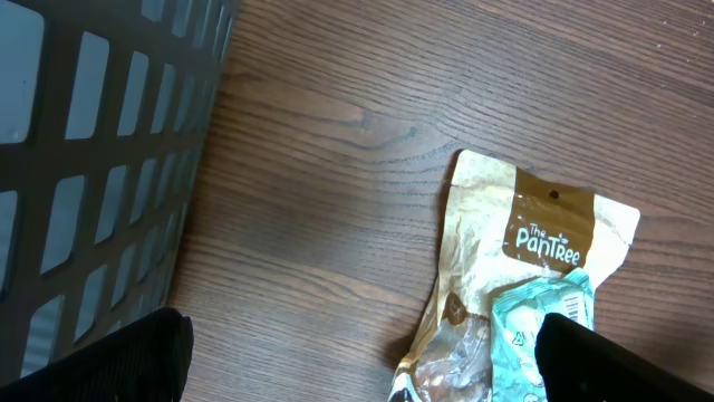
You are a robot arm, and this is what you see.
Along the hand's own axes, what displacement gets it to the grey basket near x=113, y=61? 2.9in left; 2.5in up; 1.8in forward.
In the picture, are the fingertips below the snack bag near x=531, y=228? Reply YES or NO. YES.
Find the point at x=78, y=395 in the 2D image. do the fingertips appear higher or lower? Higher.
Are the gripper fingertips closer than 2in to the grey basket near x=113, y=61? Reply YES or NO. NO.
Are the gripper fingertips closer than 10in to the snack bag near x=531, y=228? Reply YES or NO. YES.
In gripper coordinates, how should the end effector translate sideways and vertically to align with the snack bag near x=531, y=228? 4.7in right; 2.1in down.
